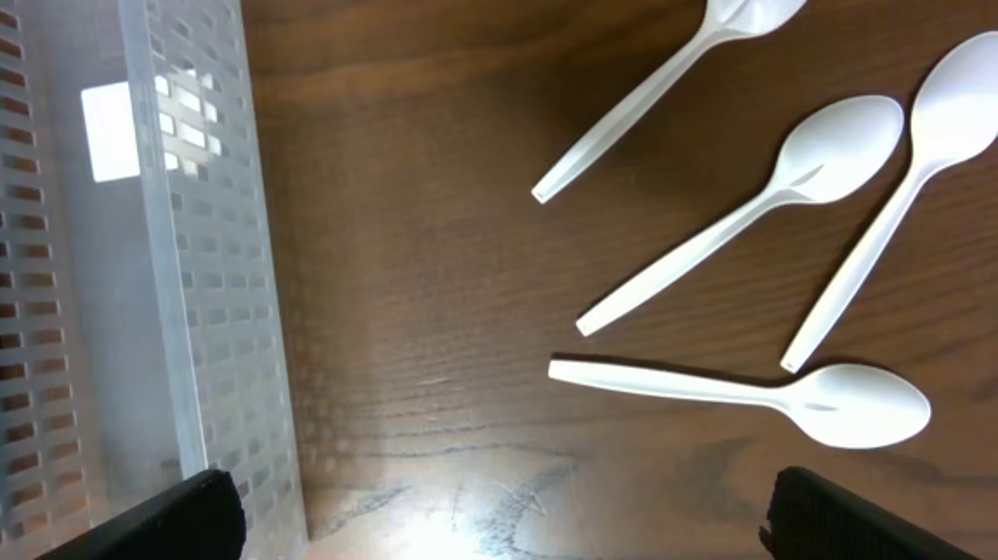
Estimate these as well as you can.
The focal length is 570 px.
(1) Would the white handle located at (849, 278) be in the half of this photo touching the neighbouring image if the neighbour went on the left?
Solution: no
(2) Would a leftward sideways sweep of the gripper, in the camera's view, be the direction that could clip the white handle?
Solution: no
